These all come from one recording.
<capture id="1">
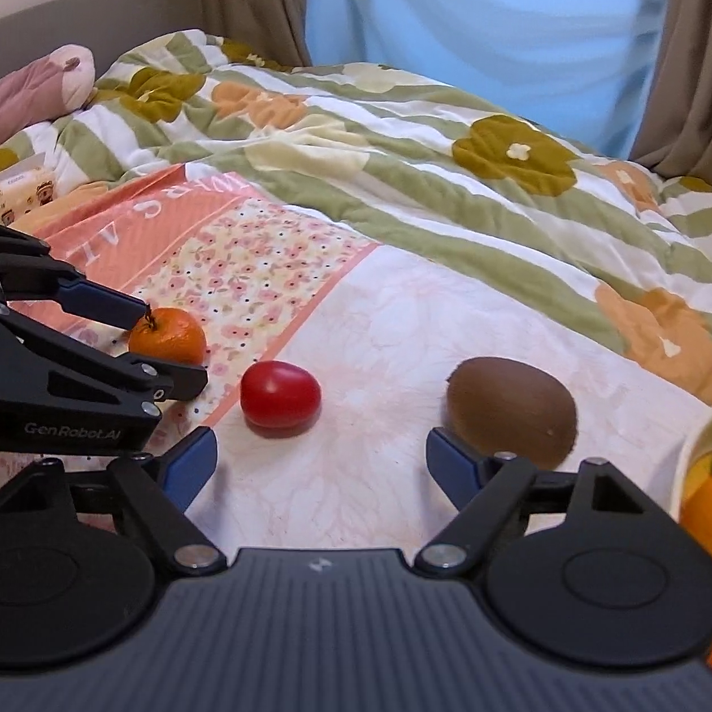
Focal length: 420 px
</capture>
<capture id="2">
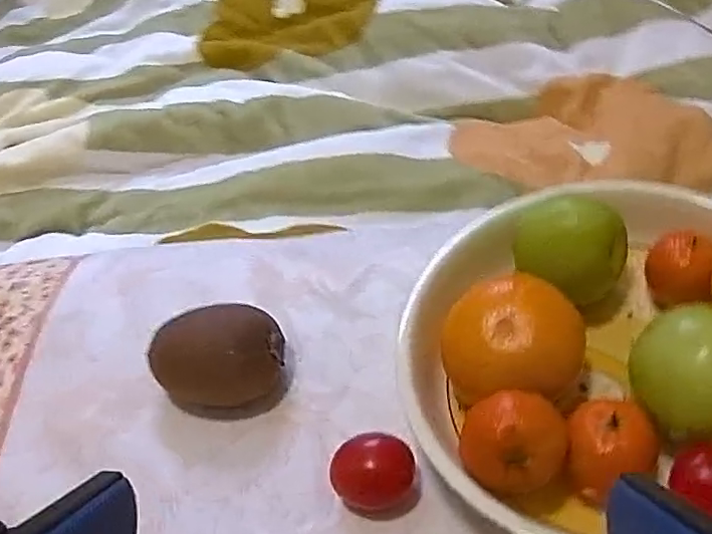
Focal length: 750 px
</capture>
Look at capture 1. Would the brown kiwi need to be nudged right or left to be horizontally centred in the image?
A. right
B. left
B
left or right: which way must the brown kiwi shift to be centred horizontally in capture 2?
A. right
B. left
A
